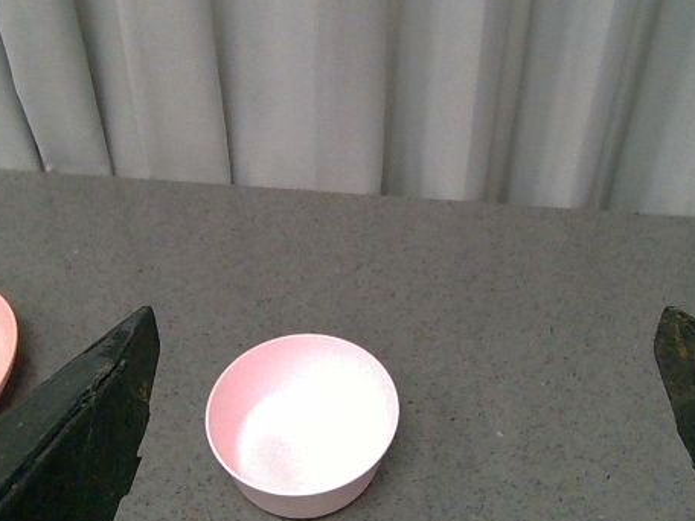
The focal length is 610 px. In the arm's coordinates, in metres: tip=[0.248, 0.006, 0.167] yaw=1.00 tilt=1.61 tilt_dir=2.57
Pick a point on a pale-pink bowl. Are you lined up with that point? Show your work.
Pale-pink bowl: pixel (302, 413)
Where the gripper would land, going straight down: below the picture
Gap right in the picture: about -0.045 m
Gap up in the picture: about 0.234 m
Picture right, in the arm's axes = (cos(yaw), sin(yaw)) = (cos(1.00), sin(1.00)) = (0.540, 0.841)
Picture up, in the arm's axes = (-sin(yaw), cos(yaw)) = (-0.841, 0.540)
Move = gap right * picture right + gap up * picture up = -0.045 * (0.540, 0.841) + 0.234 * (-0.841, 0.540) = (-0.221, 0.089) m
New position = tip + move = (0.248, 0.006) + (-0.221, 0.089) = (0.027, 0.095) m
Length of the move = sqrt((-0.221)^2 + 0.089^2) = 0.238 m
Lined up (within 0.02 m)? 0.238 >= 0.02, so no
